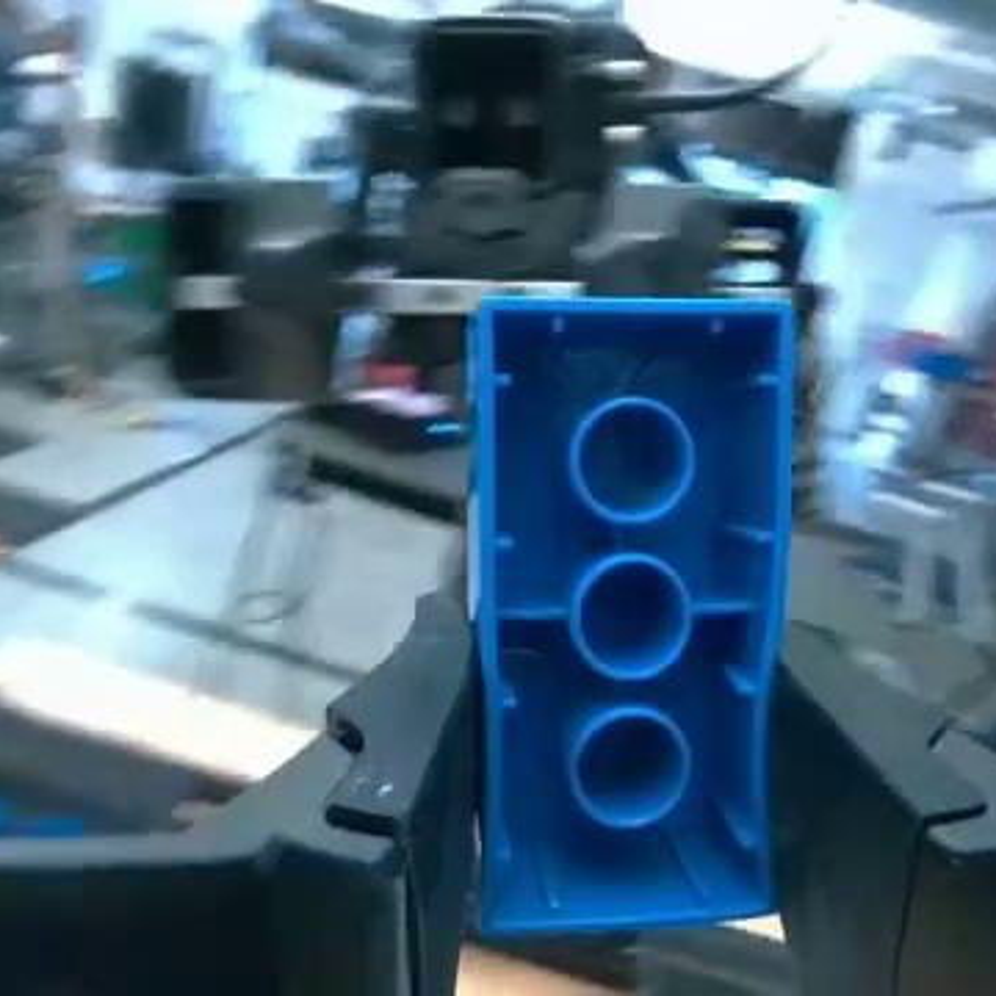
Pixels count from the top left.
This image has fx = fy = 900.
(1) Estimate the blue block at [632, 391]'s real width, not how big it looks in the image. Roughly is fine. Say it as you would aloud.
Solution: thirty millimetres
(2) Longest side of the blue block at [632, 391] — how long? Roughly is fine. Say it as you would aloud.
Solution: sixty-two millimetres
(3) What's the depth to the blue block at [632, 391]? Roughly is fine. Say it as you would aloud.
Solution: ninety-one millimetres
